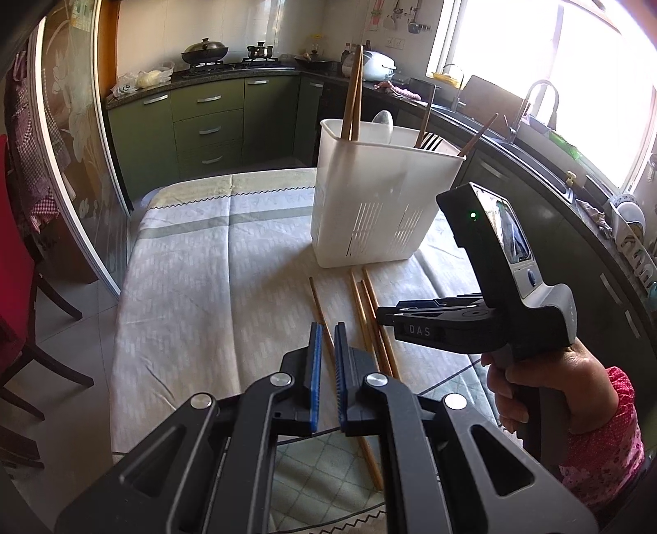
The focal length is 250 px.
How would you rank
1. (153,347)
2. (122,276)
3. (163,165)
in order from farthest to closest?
1. (163,165)
2. (122,276)
3. (153,347)

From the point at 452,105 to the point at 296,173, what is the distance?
1195mm

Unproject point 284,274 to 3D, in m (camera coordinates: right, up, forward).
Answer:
(-0.047, -0.006, 0.284)

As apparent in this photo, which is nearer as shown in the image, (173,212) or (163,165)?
(173,212)

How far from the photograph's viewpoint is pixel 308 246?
319mm

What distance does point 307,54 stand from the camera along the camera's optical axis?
4.236ft

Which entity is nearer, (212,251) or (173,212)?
(212,251)

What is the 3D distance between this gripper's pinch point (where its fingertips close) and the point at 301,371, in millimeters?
43

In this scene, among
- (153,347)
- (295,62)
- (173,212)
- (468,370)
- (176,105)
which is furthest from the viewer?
(295,62)

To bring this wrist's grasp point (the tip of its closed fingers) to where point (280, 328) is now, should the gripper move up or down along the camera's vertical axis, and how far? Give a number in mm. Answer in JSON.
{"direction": "down", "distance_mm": 23}

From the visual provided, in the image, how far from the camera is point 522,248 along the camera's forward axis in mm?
130

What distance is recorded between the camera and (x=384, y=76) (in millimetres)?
1182

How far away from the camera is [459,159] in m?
0.209

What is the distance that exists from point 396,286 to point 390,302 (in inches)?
1.06

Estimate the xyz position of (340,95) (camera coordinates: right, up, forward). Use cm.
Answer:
(7.8, 95.1, 115.2)

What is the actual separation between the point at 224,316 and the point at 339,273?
0.139 meters

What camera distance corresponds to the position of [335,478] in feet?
0.500

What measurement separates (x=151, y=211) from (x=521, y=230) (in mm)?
462

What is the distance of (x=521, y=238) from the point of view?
0.139 meters

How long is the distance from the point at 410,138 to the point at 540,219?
0.722m

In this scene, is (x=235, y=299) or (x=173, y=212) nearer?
(x=235, y=299)

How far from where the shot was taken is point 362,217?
0.244 metres

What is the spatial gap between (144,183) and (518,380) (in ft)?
6.097

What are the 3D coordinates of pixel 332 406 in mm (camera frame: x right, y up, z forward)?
(6, -119, 196)

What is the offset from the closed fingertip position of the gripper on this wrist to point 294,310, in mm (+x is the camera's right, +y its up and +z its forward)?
(-32, -8, 125)

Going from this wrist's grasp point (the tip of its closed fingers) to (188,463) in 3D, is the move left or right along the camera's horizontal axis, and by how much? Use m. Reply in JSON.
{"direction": "left", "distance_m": 0.035}

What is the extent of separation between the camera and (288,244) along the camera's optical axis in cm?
31.6
